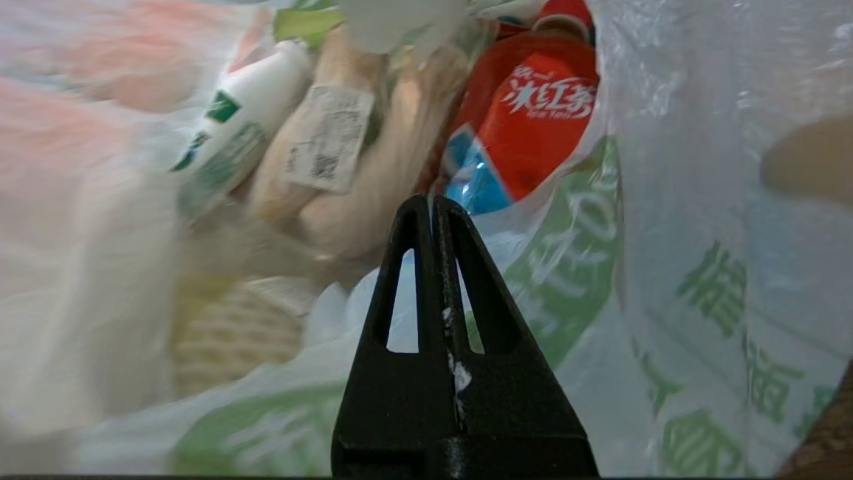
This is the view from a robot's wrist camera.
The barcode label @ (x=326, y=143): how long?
Approx. 0.062 meters
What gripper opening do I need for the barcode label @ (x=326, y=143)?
Approx. 0.036 meters
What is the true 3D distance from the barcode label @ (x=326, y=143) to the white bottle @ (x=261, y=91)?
Approx. 0.061 meters
